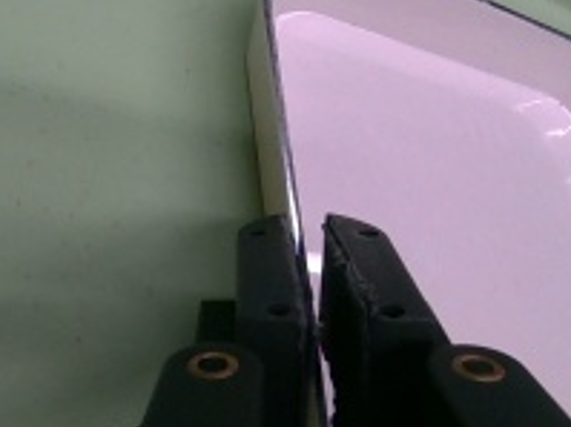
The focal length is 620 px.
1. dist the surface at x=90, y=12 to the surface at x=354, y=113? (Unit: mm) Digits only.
67
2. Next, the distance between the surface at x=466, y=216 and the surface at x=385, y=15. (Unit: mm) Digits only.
58
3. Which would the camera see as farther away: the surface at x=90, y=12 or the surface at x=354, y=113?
surface at x=354, y=113
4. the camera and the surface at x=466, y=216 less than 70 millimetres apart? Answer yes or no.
No.
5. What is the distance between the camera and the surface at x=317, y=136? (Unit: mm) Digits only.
141
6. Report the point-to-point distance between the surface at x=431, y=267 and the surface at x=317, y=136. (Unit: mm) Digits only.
42
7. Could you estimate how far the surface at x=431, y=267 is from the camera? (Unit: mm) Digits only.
150
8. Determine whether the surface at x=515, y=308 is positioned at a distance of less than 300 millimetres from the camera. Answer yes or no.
Yes.
